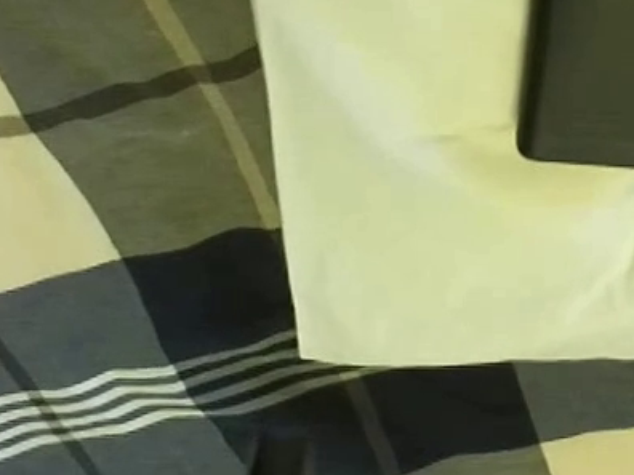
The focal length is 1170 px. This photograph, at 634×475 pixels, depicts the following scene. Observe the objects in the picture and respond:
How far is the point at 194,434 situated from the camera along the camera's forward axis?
59.9 centimetres

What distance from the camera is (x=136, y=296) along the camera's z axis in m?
0.548

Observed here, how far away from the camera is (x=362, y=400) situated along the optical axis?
1.890 feet

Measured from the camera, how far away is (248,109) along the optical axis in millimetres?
483

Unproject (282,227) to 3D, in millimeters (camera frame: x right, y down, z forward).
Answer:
(-13, -3, 481)

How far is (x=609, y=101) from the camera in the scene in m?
0.389

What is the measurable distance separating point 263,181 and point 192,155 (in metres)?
0.031

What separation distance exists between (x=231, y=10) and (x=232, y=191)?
0.084m

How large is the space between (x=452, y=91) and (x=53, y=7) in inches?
6.24

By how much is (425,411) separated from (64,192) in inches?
7.94

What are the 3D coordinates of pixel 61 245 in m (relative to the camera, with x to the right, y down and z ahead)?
(-0.112, 0.005, 0.533)

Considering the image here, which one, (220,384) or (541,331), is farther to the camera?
(220,384)

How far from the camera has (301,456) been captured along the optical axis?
0.143 metres

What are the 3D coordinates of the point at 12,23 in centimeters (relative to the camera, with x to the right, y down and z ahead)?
(-11.5, -8.1, 46.9)

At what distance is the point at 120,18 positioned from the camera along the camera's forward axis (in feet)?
1.519

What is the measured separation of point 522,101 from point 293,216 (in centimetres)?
11.3

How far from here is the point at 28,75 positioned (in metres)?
0.482

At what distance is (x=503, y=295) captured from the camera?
0.463 meters

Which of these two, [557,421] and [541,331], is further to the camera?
[557,421]

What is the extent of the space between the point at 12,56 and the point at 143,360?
16.4cm
